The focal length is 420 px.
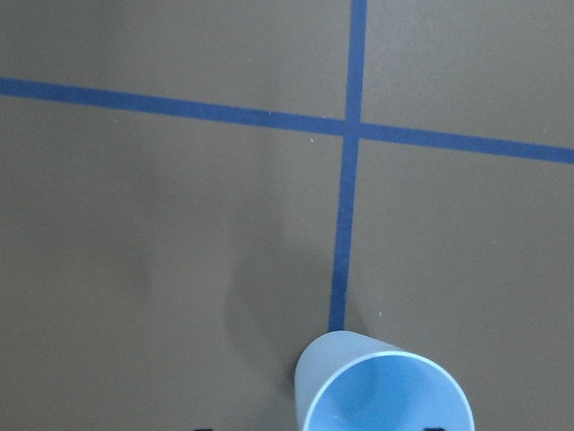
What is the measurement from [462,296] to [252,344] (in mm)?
128

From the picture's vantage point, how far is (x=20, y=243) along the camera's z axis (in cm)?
22.8

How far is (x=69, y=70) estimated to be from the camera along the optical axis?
23.2 cm

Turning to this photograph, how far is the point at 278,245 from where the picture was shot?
9.48 inches

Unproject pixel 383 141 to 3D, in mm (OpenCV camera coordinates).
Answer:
(57, -45, 248)

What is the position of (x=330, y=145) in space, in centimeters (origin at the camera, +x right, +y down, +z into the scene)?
(2.6, -4.2, 24.5)

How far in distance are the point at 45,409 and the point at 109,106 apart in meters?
0.171

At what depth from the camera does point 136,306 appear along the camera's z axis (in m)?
0.233

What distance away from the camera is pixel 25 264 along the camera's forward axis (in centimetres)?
22.8

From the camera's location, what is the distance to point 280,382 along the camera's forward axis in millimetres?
240

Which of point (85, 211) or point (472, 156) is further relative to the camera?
point (472, 156)

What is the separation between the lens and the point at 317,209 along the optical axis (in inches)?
9.58

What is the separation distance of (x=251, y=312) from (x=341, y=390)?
0.069 meters

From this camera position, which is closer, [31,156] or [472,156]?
[31,156]

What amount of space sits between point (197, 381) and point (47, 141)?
0.518ft

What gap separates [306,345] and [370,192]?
9.7cm

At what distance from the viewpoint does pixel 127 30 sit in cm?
23.5

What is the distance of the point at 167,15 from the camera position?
23.7cm

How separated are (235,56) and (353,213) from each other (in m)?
0.114

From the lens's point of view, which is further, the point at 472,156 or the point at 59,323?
the point at 472,156

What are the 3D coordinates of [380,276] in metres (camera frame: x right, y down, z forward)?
(0.055, 0.035, 0.247)
